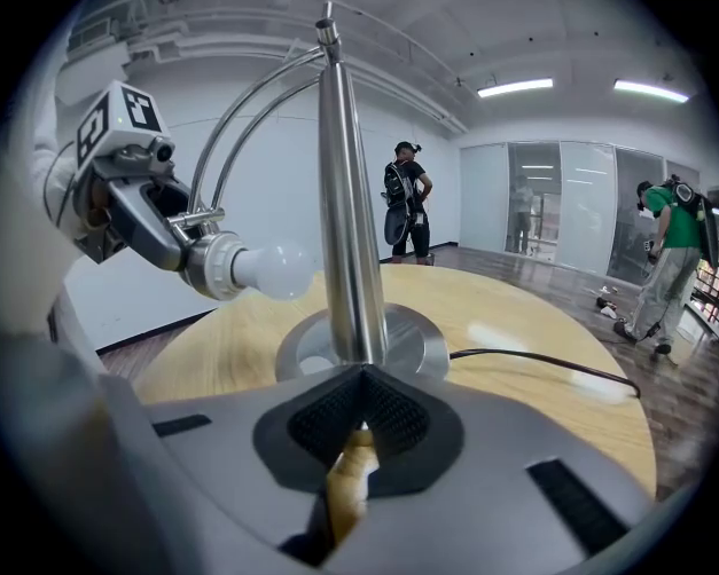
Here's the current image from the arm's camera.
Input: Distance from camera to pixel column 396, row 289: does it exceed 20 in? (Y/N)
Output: N
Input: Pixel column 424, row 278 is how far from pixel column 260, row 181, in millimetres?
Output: 2201 mm
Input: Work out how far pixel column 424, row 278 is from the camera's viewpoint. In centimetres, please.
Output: 36.3 cm
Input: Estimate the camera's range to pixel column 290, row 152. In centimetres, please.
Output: 171.7 cm
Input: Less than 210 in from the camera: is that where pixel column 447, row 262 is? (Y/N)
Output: Y
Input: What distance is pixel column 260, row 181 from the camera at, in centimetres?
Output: 165.8 cm
